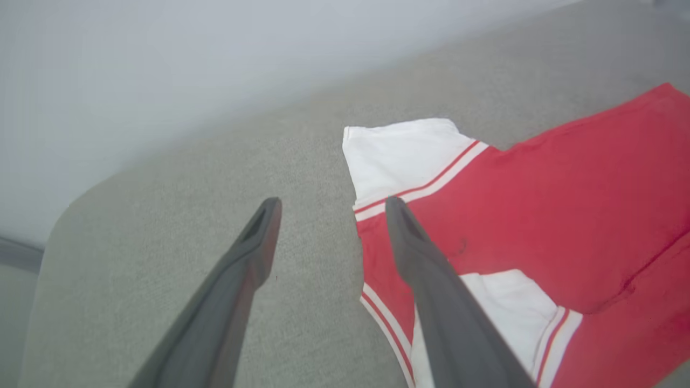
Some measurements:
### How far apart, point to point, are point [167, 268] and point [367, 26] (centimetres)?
51.4 centimetres

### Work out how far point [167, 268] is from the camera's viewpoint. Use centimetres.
28.2 centimetres

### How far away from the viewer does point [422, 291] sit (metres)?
0.071 metres

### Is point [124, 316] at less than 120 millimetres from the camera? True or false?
false

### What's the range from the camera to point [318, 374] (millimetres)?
216 millimetres

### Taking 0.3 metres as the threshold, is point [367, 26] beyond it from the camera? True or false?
true

